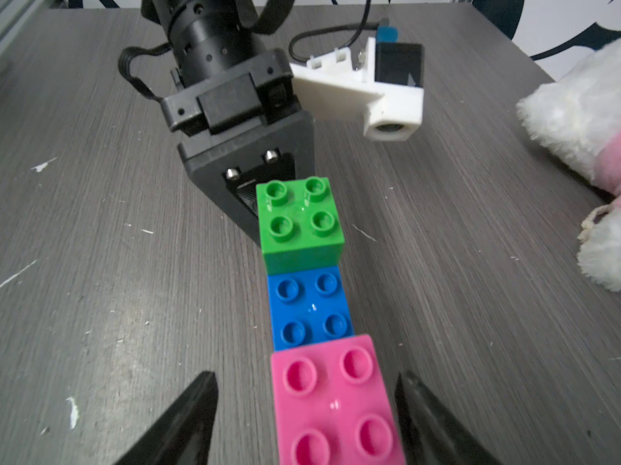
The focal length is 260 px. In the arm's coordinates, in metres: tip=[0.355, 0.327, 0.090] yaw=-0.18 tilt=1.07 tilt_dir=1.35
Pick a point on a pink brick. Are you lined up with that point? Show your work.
Pink brick: pixel (333, 402)
Going straight down, the gripper lands at: (317, 382)
Offset right in the image ≈ 0.003 m
Offset up in the image ≈ -0.008 m
Image right, in the arm's axes = (cos(yaw), sin(yaw)) = (cos(-0.18), sin(-0.18)) = (0.984, -0.179)
Image up, in the arm's axes = (-sin(yaw), cos(yaw)) = (0.179, 0.984)
Move = offset right · image right + offset up · image up = 0.003 · (0.984, -0.179) + (-0.008) · (0.179, 0.984) = (0.002, -0.008) m
Goal = tip + move = (0.355, 0.327) + (0.002, -0.008) = (0.357, 0.319) m
Length of the move = √(0.002² + (-0.008)²) = 0.008 m
Lined up (within 0.02 m)? 0.008 < 0.02, so yes
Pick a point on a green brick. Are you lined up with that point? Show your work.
Green brick: pixel (299, 221)
Going straight down, the gripper lands at: (317, 382)
Offset right in the image ≈ -0.009 m
Offset up in the image ≈ 0.050 m
Image right, in the arm's axes = (cos(yaw), sin(yaw)) = (cos(-0.18), sin(-0.18)) = (0.984, -0.179)
Image up, in the arm's axes = (-sin(yaw), cos(yaw)) = (0.179, 0.984)
Move = offset right · image right + offset up · image up = -0.009 · (0.984, -0.179) + 0.050 · (0.179, 0.984) = (0.000, 0.051) m
Goal = tip + move = (0.355, 0.327) + (0.000, 0.051) = (0.355, 0.378) m
Length of the move = √(0.000² + 0.051²) = 0.051 m
Lined up (within 0.02 m)? 0.051 ≥ 0.02, so no
